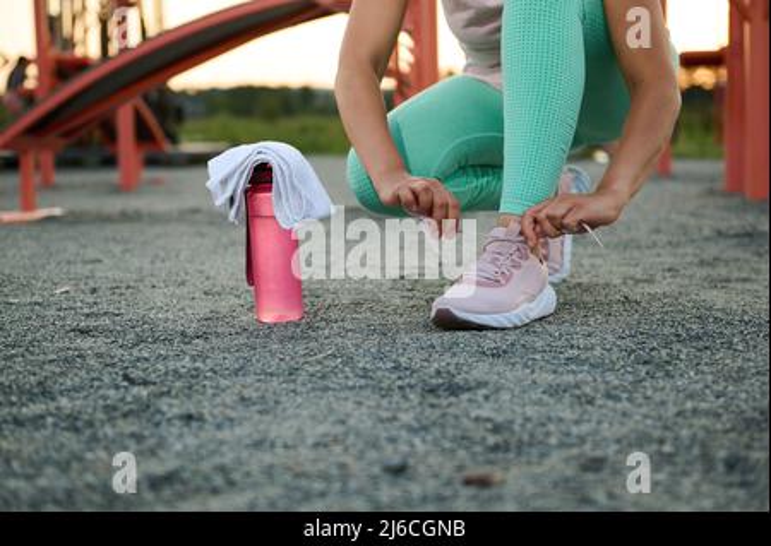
Input: Of the pink water bottle and the spot at (706, 420), is the latter farther from the camera? True or false?
Output: false
Input: Now find how far the white towel at (285, 183) is from the pink sneaker at (499, 288). Round it. Tell me briefly.
Output: Straight line: 0.3 m.
Input: Tell me the distance from the viewpoint to the pink sneaker at (499, 288). Round it. Tell me briefly.
Output: Approximately 2.3 m.
Input: depth from camera for the white towel
Round it. Tell me briefly.
Output: About 2.3 m from the camera.
Input: I need the actual distance from the spot at (729, 442) to the pink water bottle at (271, 255), not the on-screen one. Round it. Tell me briefly.
Output: Close to 0.8 m.
Input: How far back from the lens is the spot at (729, 442)? Round it. Tell me briefly.
Output: 1.7 m.
Input: What depth would a depth sensor at the camera report for the spot at (665, 418)? Round it. Tell me briefly.
Output: 1.8 m.
